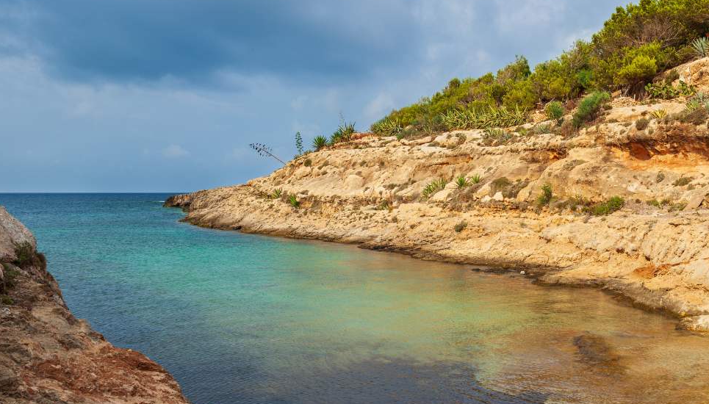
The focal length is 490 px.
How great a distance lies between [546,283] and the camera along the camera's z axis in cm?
1760

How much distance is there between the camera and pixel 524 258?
21072mm

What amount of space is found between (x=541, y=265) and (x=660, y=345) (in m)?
9.48

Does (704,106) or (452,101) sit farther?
(452,101)

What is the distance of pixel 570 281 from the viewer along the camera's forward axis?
56.7 ft

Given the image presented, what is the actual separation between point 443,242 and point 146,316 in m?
15.6

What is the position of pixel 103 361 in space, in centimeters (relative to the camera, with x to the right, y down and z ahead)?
(-318, 202, 658)

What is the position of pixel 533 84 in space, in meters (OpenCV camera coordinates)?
(14.98, -9.85, 40.01)

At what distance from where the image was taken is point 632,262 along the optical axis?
16.5 m

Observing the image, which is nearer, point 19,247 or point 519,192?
point 19,247

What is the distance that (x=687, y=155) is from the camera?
801 inches

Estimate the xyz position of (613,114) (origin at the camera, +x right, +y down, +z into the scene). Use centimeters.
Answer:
(1378, -467, 2531)

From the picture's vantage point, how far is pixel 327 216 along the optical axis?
3688cm

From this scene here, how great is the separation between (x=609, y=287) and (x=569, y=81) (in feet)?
86.8

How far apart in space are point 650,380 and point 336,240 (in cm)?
2512

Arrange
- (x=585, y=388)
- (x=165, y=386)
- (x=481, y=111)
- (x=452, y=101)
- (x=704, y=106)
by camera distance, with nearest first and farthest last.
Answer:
1. (x=165, y=386)
2. (x=585, y=388)
3. (x=704, y=106)
4. (x=481, y=111)
5. (x=452, y=101)

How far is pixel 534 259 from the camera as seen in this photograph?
20630mm

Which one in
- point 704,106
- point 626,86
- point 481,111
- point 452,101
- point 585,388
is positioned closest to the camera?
point 585,388

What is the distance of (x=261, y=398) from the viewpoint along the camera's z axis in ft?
29.0

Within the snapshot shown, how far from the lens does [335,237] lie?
3331 centimetres

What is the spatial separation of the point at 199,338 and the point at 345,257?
14085 millimetres

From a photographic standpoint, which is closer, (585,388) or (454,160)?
(585,388)

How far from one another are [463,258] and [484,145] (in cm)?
1098
